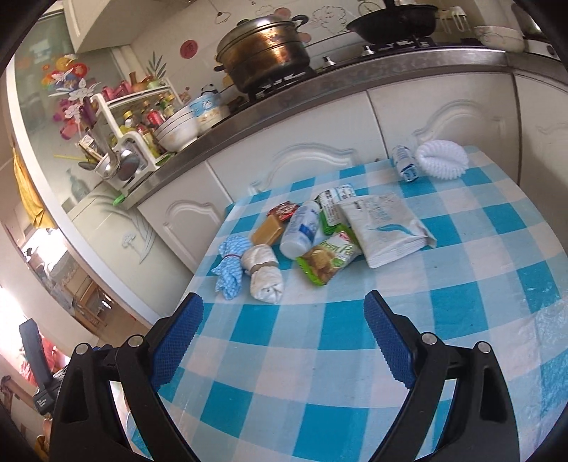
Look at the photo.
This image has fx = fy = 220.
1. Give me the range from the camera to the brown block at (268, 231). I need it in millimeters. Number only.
348
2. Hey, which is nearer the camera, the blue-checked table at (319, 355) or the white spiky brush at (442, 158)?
blue-checked table
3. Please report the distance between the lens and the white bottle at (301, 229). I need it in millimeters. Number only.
287
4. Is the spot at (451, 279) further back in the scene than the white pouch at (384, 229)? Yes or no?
no
